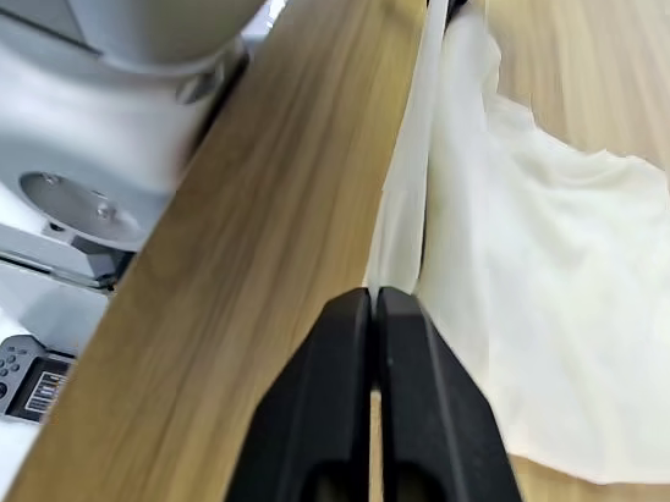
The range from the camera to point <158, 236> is 14.1 centimetres.
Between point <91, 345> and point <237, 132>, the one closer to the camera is point <91, 345>.
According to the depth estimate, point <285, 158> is 18.2 centimetres from the camera.
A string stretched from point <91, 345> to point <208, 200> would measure 6.8 centimetres.
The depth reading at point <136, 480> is 10.7 centimetres.
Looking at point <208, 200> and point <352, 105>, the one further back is point <352, 105>.
